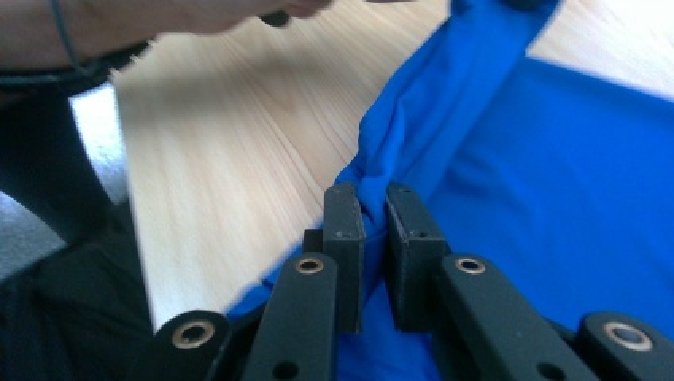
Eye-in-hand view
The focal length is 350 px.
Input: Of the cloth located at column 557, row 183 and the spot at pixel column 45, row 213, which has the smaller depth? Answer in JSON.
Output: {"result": "cloth located at column 557, row 183"}
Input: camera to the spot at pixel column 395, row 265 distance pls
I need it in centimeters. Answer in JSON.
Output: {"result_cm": 7.9}
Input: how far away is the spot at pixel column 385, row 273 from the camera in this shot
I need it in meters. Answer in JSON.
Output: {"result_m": 0.089}
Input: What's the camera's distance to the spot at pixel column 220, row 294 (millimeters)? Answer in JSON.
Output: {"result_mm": 146}
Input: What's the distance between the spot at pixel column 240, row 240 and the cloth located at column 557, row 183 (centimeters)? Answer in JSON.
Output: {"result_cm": 15.1}
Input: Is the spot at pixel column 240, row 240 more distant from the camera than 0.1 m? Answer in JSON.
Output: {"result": true}
